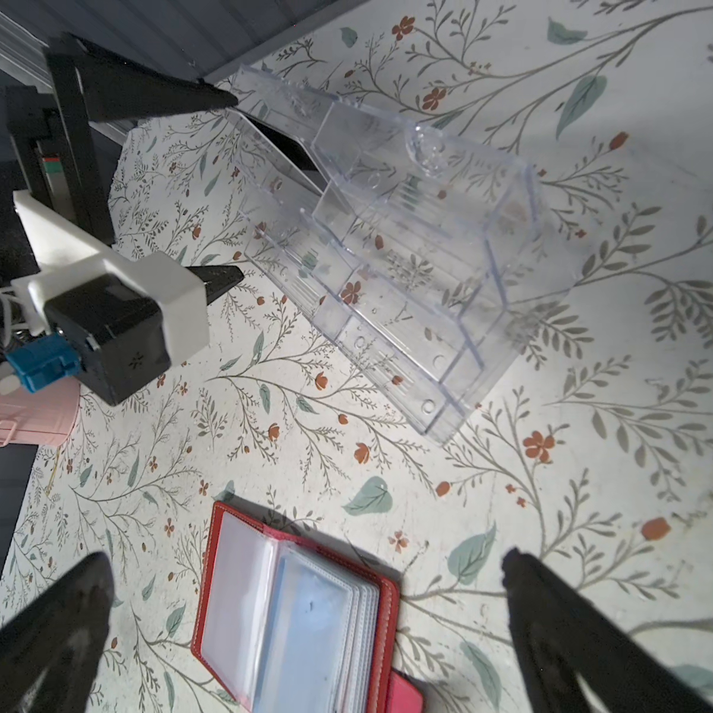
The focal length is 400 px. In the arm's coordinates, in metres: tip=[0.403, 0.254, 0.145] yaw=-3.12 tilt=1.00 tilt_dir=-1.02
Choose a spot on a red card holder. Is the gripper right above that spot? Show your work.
Red card holder: at (389, 590)
Going straight down, the gripper lands at: (488, 544)
Gap right in the picture ≈ -0.052 m
Gap up in the picture ≈ -0.023 m
Picture right, in the arm's axes = (cos(yaw), sin(yaw)) = (cos(-3.12), sin(-3.12)) = (-1.000, -0.022)
Picture up, in the arm's axes = (-sin(yaw), cos(yaw)) = (0.022, -1.000)
Move = gap right * picture right + gap up * picture up = -0.052 * (-1.000, -0.022) + (-0.023) * (0.022, -1.000) = (0.051, 0.024) m
Target = tip + move = (0.403, 0.254) + (0.051, 0.024) = (0.454, 0.278) m
Distance to move = sqrt(0.051^2 + 0.024^2) = 0.056 m
Lined up (within 0.02 m)? 0.056 >= 0.02, so no
